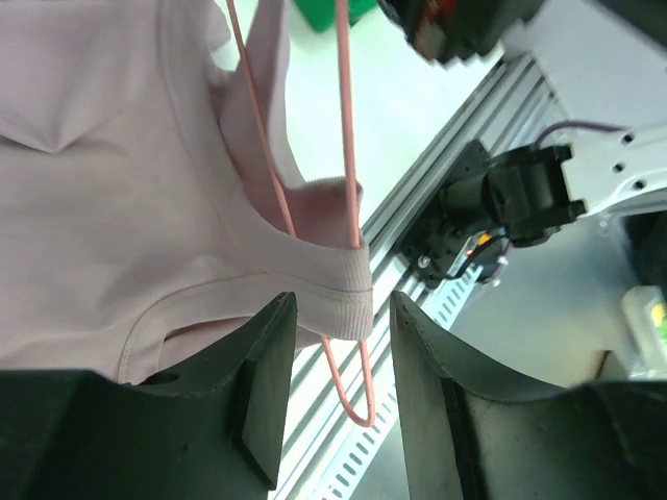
[request] What's the depth of the spot at (123, 361) in this frame?
A: 35.7 inches
B: 23.3 inches
C: 10.0 inches
D: 15.3 inches
[reply] C: 10.0 inches
[request] What's the difference between how far the spot at (150, 75) is and how far the spot at (324, 290) is from the camera?
A: 3.1 inches
B: 6.0 inches
[reply] A: 3.1 inches
[request] What depth would a depth sensor at the camera report for the spot at (19, 77)?
A: 9.5 inches
B: 14.8 inches
[reply] A: 9.5 inches
